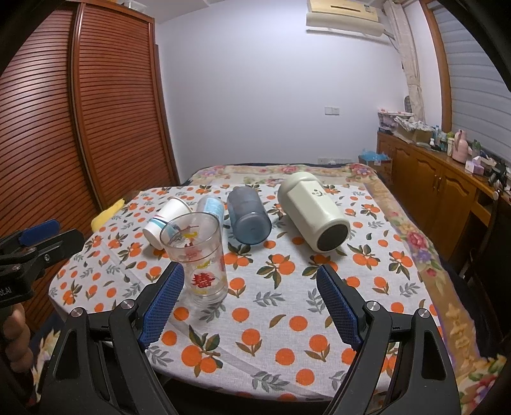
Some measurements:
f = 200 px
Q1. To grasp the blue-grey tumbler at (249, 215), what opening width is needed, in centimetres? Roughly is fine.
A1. 6 centimetres

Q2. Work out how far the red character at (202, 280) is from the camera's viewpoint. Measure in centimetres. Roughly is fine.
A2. 20 centimetres

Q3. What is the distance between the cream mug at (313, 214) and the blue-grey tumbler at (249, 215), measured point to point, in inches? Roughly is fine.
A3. 4 inches

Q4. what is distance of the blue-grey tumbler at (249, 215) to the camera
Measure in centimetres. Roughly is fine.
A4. 30 centimetres

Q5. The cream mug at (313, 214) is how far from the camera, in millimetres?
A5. 278 millimetres

